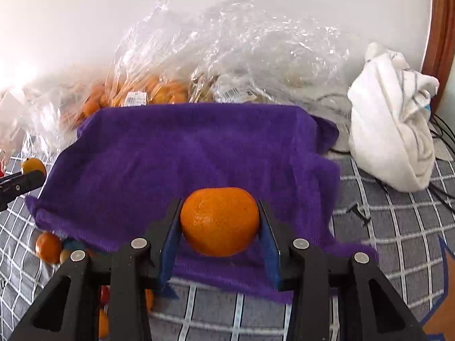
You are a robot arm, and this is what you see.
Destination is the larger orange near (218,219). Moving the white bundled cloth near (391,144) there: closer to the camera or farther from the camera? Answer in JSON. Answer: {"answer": "closer"}
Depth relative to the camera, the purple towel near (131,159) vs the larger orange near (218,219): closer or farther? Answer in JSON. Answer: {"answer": "farther"}
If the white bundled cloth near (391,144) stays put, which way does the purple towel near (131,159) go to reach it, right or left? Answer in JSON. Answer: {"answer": "right"}
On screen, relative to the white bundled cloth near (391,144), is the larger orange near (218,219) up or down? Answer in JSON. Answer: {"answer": "down"}
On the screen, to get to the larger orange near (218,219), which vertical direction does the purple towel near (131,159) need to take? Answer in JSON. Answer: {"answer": "down"}
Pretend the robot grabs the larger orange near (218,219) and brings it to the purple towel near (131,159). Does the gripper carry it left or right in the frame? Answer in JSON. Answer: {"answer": "left"}
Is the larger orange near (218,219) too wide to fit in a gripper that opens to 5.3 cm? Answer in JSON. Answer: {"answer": false}
